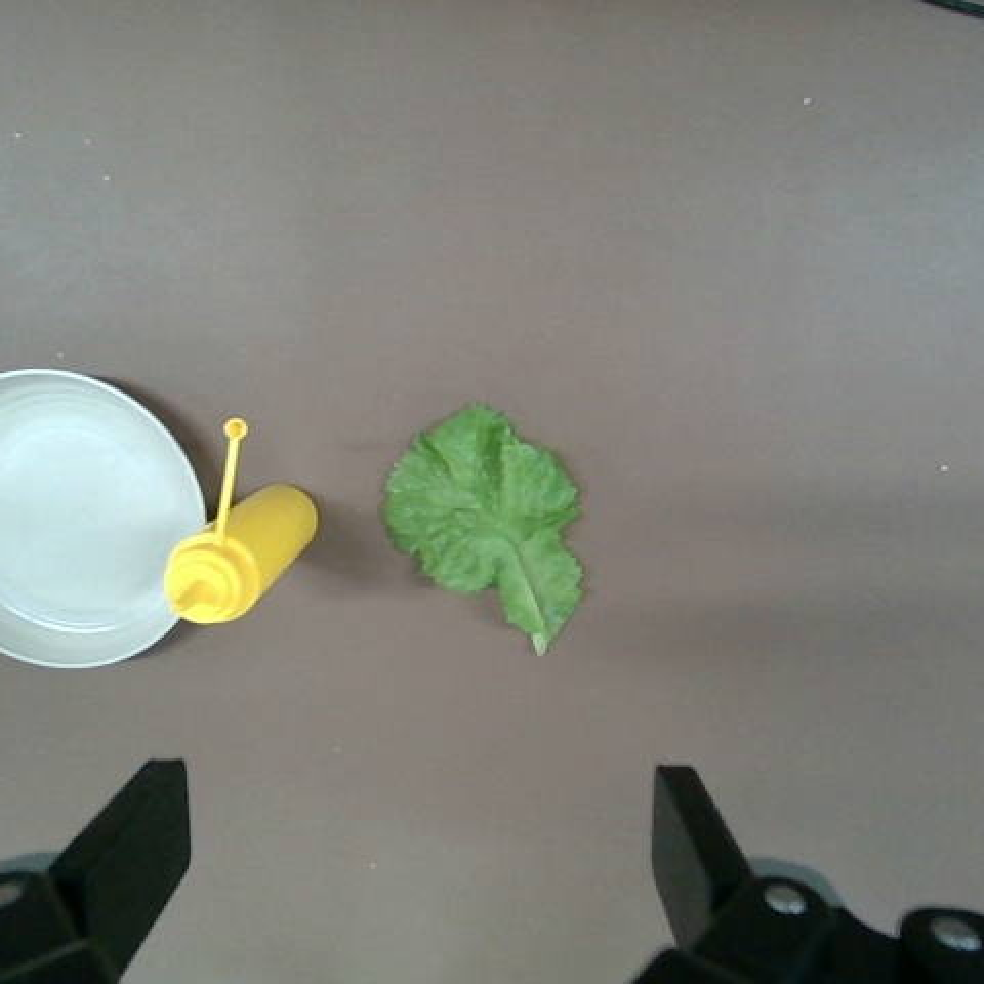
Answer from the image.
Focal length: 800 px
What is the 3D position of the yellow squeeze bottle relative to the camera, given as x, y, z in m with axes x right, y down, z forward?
[-0.125, 0.035, 0.384]
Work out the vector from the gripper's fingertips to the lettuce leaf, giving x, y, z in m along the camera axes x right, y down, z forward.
[0.009, -0.056, 0.353]
